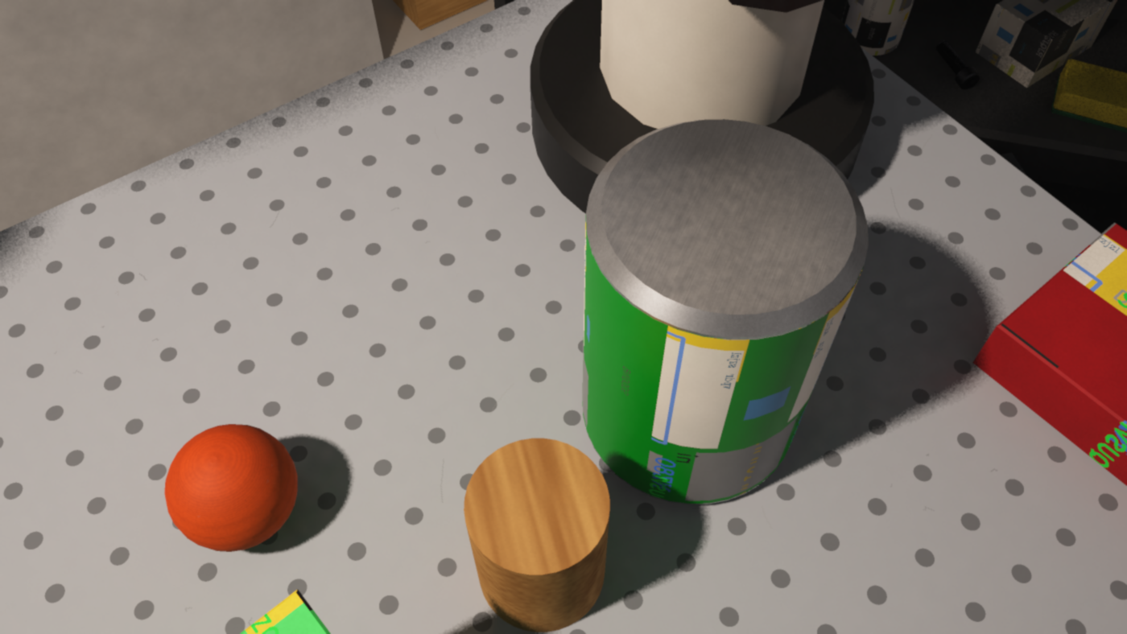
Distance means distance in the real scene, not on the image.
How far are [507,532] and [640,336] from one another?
0.07 m

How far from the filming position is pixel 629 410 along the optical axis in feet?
0.94

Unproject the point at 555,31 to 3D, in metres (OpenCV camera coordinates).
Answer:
(-0.003, -0.118, 0.407)

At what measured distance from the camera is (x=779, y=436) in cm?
29.8

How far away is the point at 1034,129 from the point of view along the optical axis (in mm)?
1119

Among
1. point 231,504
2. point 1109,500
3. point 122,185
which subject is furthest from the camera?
point 122,185

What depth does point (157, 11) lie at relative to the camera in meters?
1.32

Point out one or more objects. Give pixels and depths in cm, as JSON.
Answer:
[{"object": "cylinder", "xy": [538, 533], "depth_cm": 26.7}]

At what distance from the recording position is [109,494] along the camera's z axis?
331 millimetres

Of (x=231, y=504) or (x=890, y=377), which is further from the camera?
(x=890, y=377)

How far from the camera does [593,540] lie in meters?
0.27

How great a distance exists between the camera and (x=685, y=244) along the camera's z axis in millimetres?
249

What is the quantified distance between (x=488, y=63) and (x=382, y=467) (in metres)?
0.20

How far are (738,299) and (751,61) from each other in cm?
13.5

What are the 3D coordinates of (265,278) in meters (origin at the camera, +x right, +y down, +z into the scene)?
(-0.116, -0.015, 0.381)

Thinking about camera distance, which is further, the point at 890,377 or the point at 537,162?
the point at 537,162

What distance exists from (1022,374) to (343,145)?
0.924 feet

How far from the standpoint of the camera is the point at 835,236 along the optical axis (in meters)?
0.25
